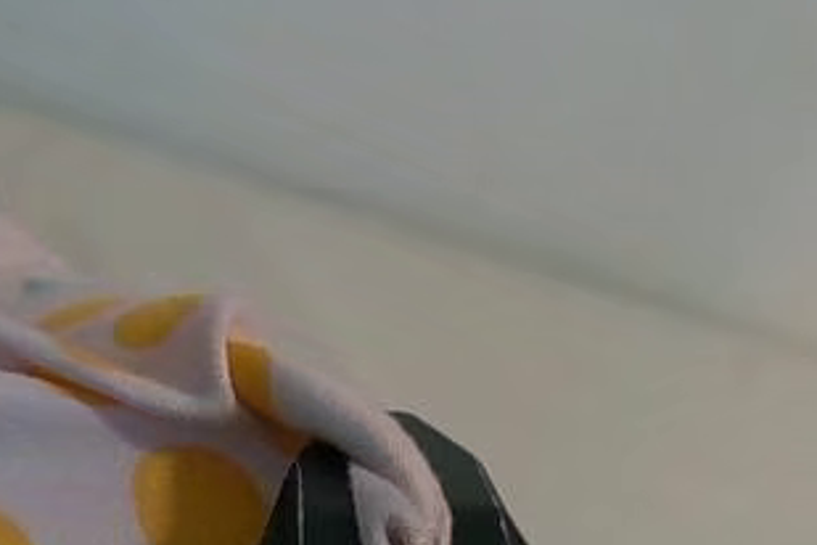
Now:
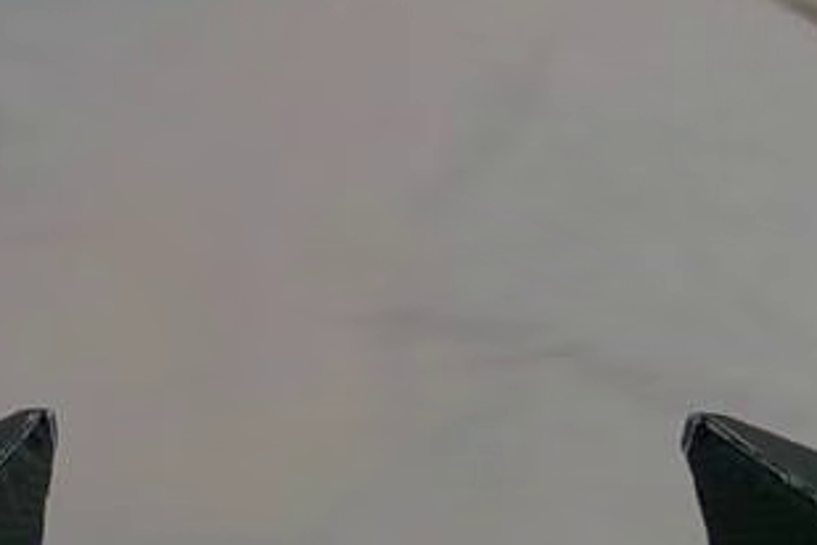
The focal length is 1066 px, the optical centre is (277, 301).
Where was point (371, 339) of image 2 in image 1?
out of view
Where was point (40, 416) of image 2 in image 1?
on the gripper
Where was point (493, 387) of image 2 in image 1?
out of view
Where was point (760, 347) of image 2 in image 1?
out of view
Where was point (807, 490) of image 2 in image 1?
on the gripper
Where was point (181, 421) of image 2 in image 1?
out of view
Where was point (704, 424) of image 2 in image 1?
on the gripper
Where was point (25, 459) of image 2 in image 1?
on the gripper
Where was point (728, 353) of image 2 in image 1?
out of view
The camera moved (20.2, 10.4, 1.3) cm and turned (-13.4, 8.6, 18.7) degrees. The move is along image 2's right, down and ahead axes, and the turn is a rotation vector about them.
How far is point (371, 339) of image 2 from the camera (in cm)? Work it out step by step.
In image 1: out of view, so can't triangulate
Estimated depth ≈ 45.9 cm
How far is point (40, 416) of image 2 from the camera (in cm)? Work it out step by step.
In image 1: it moves with the camera, so can't triangulate
Estimated depth ≈ 11.0 cm
